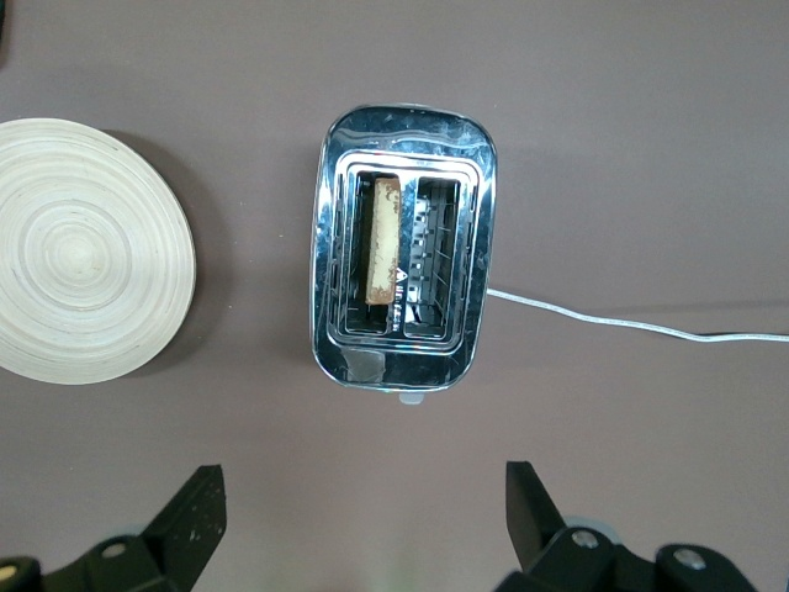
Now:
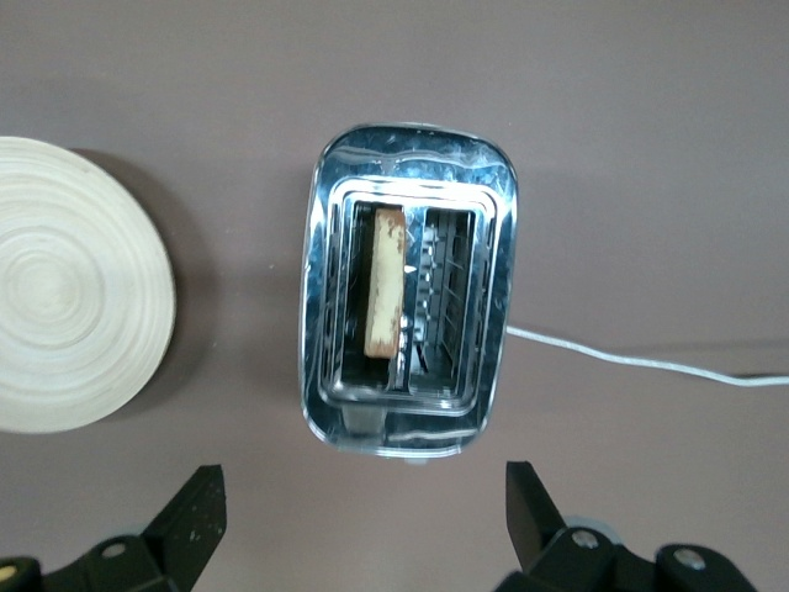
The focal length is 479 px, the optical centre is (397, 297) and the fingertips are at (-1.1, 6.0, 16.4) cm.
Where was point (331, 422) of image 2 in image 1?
[337, 361]
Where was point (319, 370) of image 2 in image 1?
[328, 316]
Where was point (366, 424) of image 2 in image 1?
[367, 364]
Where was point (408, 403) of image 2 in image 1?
[404, 345]
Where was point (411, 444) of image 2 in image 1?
[406, 381]
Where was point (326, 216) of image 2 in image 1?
[332, 184]
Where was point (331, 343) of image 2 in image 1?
[337, 294]
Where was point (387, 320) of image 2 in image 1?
[385, 269]
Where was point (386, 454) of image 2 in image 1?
[385, 390]
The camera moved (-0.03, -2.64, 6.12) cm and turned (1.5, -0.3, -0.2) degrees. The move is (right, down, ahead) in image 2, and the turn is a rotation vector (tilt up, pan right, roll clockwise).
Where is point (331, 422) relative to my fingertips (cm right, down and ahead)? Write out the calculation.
Match in image 1: (337, 361)
Lens distortion: small
With the camera's turn undone = (337, 361) rotated by (-1.5, 0.3, 0.2) degrees = (339, 374)
Parallax in y = 374 - 422 = -48 px
Pixels from centre = 374 - 297 = 77 px
Depth = (focal length * move down - pixels from centre * move ahead) / parallax = (479 * (-2.64) - 77 * 6.12) / (-48) = (-1264.56 - 471.24) / (-48) = -1735.8 / (-48) = 36.2 cm
Right of the camera = (x - centre x) * depth / focal length = (331 - 397) * 36.2 / 479 = -5.0 cm
Down from the camera = (y - centre y) * depth / focal length = (422 - 297) * 36.2 / 479 = 9.4 cm
From the fingertips = (right, down, depth) - fingertips = (-5.0, 9.4, 36.2) - (-1.1, 6.0, 16.4) = (-3.9, 3.4, 19.8) cm
If I closed now, would that point be between the fingertips? no
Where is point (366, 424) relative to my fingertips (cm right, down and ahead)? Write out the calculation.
Match in image 1: (367, 364)
Lens distortion: small
With the camera's turn undone = (367, 364) rotated by (-1.5, 0.3, 0.2) degrees = (369, 377)
Parallax in y = 377 - 424 = -47 px
Pixels from centre = 377 - 297 = 80 px
Depth = (focal length * move down - pixels from centre * move ahead) / parallax = (479 * (-2.64) - 80 * 6.12) / (-47) = (-1264.56 - 489.6) / (-47) = -1754.16 / (-47) = 37.3 cm
Right of the camera = (x - centre x) * depth / focal length = (366 - 397) * 37.3 / 479 = -2.4 cm
Down from the camera = (y - centre y) * depth / focal length = (424 - 297) * 37.3 / 479 = 9.9 cm
From the fingertips = (right, down, depth) - fingertips = (-2.4, 9.9, 37.3) - (-1.1, 6.0, 16.4) = (-1.3, 3.9, 20.9) cm
If I closed now, would that point be between the fingertips? no
